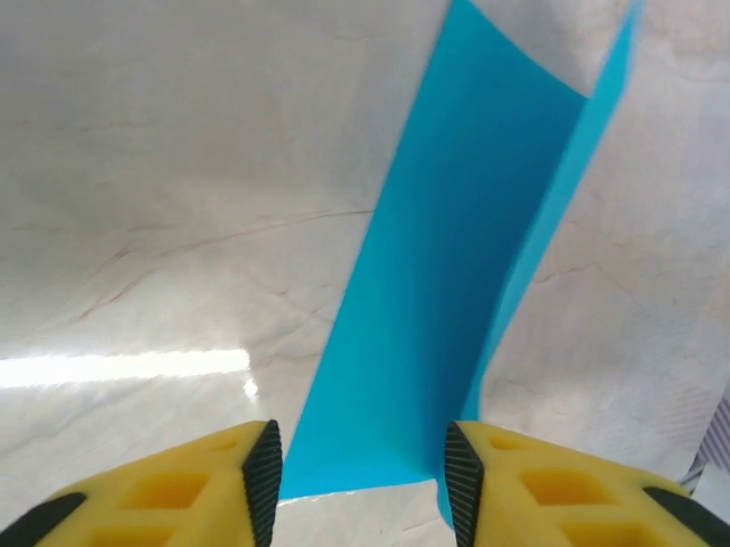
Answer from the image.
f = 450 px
What is the depth value of the surface at 581,73? Tell me briefly.
7.7 in, roughly.
Which one is deeper in the image, the surface at 162,150 or the surface at 438,192? Tell me briefly.
The surface at 438,192.
nearer the camera? the surface at 88,416 or the surface at 418,163
Tell me briefly.
The surface at 88,416 is closer to the camera.
